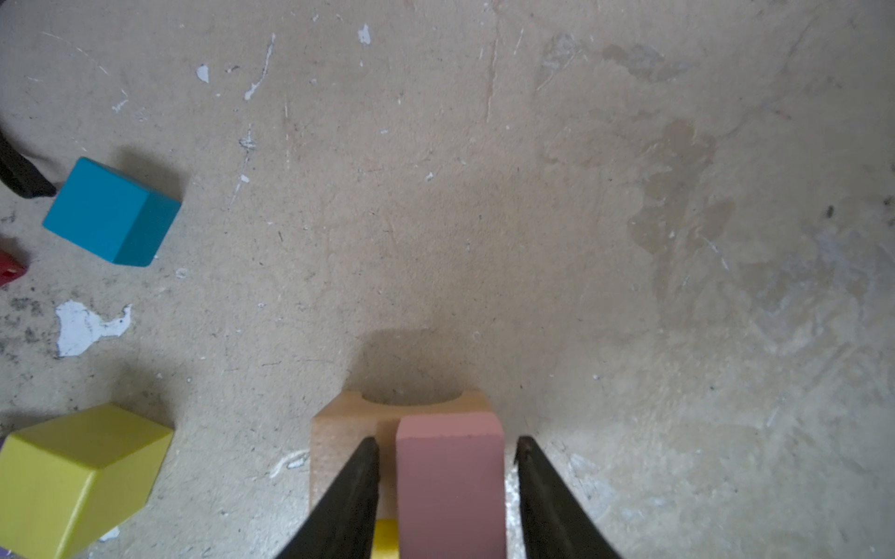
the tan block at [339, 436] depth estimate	9.9 cm
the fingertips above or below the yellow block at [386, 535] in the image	above
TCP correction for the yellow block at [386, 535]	left by 1.8 cm; down by 2.3 cm
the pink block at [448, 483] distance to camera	8.4 cm
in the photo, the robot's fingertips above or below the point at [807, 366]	below
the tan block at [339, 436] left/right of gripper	left
